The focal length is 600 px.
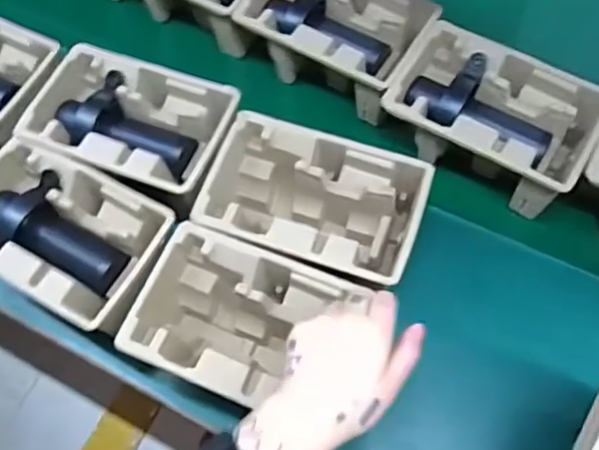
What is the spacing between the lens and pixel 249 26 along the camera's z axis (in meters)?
0.755

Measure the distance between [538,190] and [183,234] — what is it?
389 millimetres

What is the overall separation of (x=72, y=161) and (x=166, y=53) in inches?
11.80

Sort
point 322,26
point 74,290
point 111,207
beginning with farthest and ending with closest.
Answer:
point 322,26 > point 111,207 > point 74,290

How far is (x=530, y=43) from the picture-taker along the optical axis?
96.9 centimetres

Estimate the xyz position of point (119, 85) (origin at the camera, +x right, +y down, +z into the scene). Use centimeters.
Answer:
(-21.2, -16.5, 70.7)

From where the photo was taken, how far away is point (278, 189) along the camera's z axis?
2.320 feet

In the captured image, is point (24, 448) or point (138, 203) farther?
point (24, 448)

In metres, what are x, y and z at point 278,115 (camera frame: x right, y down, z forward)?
(-0.030, -0.160, 0.874)

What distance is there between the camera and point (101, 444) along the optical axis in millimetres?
1382

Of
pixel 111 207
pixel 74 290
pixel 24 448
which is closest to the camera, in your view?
pixel 74 290

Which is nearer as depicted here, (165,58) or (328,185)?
(328,185)

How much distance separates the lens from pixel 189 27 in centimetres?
86.9

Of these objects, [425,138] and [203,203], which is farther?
[425,138]

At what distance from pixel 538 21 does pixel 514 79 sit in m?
0.333

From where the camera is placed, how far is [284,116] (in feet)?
2.864

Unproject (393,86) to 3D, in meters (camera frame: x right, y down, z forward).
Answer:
(0.107, -0.159, 0.685)

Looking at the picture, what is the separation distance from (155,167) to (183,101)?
10.9 centimetres

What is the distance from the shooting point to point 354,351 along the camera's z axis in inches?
16.98

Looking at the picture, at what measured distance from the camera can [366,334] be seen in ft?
1.443

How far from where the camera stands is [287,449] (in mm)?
398

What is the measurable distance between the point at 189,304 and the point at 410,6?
17.74 inches

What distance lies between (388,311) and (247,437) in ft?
0.467
